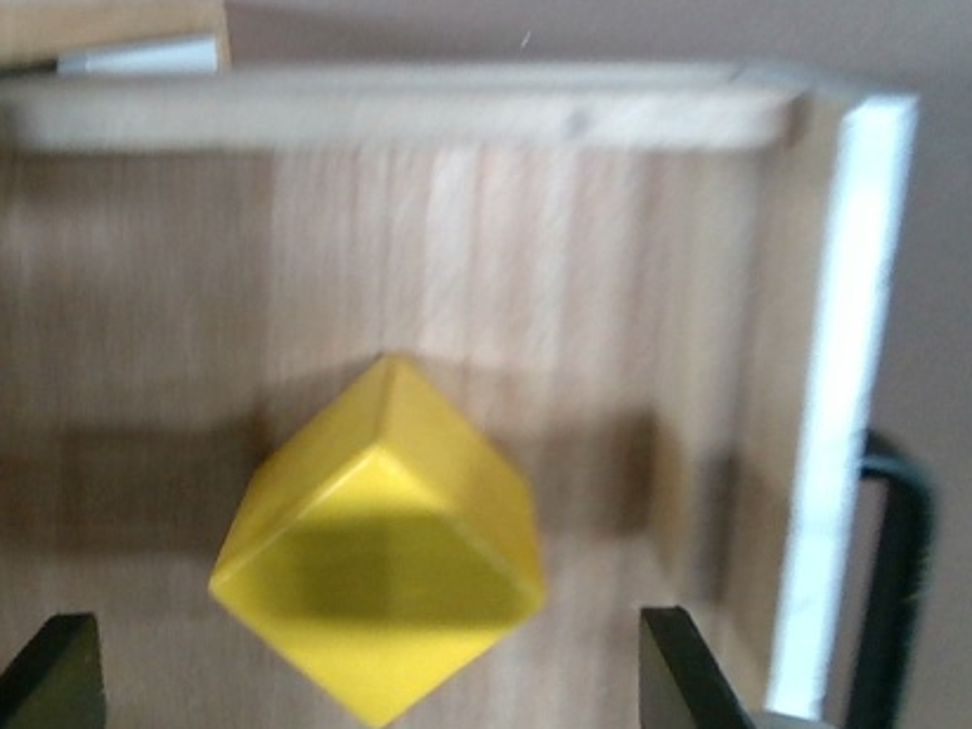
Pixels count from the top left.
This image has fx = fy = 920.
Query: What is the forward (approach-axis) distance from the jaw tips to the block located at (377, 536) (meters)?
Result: Approx. 0.006 meters
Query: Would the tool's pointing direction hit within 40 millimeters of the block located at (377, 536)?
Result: Yes
